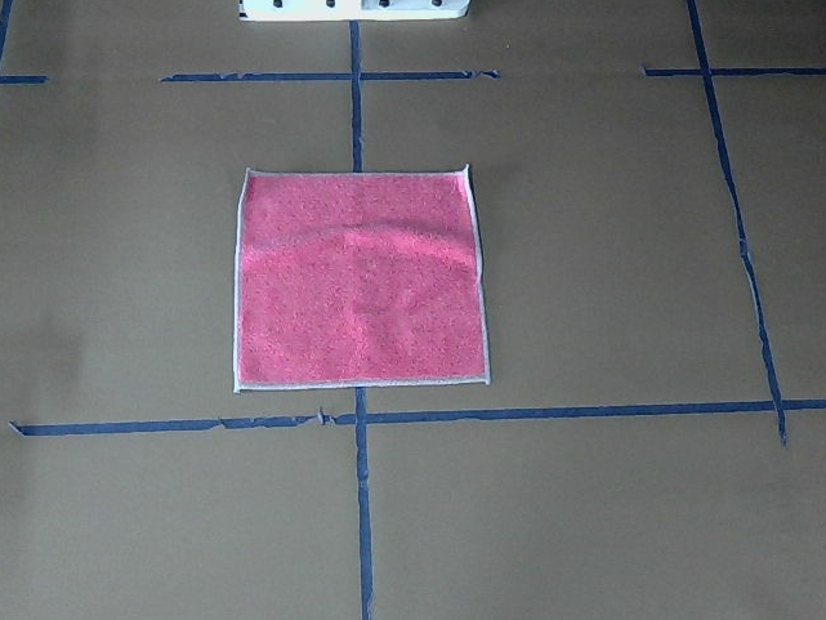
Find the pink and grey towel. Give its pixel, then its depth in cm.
(343, 279), 88.7 cm
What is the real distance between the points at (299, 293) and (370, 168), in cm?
15.8
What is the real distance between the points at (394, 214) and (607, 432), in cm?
30.6
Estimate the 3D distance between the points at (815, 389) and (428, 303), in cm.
38.6
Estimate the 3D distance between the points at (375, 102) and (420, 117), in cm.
5.3
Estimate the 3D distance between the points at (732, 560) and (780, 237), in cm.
34.5
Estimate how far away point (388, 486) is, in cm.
80.9
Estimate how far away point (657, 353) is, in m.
0.877
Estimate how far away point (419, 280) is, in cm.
88.9
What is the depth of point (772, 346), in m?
0.884
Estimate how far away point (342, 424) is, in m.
0.834
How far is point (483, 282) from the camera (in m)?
0.894
